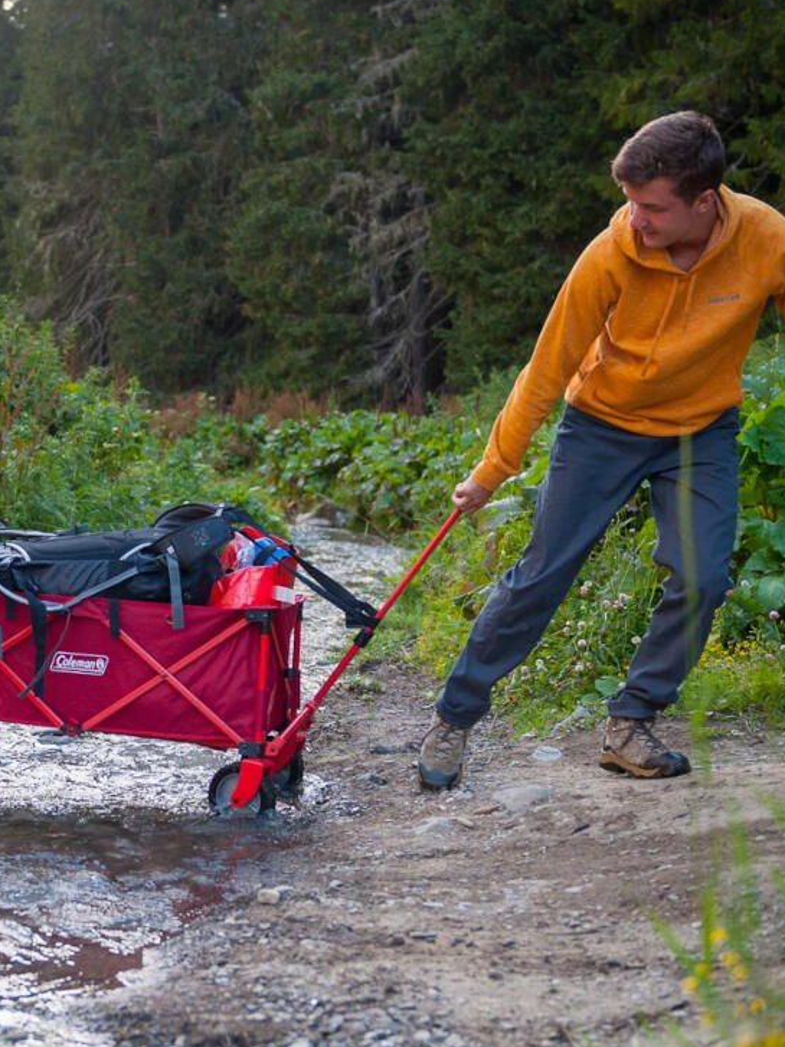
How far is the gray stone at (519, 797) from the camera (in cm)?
435.5
